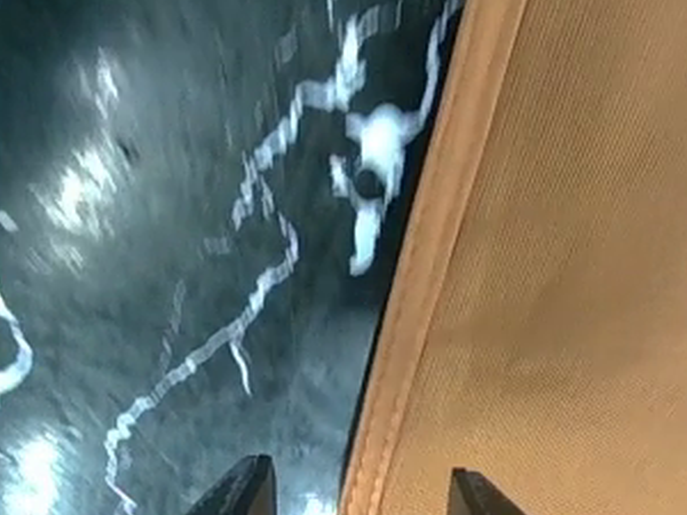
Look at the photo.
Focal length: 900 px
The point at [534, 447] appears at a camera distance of 16.3 centimeters.
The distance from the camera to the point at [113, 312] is 15.8 centimeters.
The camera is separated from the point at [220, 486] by 13.3 centimeters.
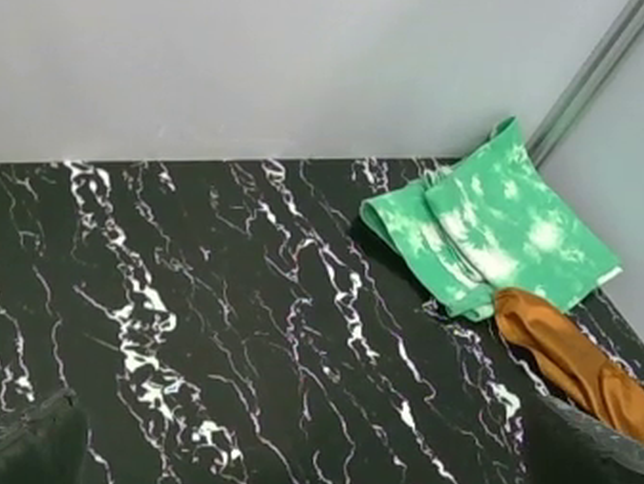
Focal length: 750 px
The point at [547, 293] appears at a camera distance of 84.7 centimeters.
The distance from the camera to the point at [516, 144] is 100.2 centimeters.
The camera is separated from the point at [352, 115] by 87.2 centimeters.
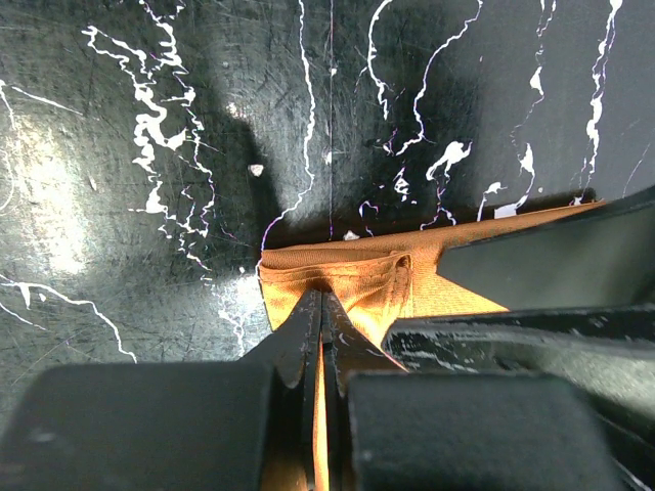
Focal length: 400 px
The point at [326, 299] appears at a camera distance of 13.6 centimeters.
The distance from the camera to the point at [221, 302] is 15.9 centimeters.
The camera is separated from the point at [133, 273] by 14.3 centimeters.
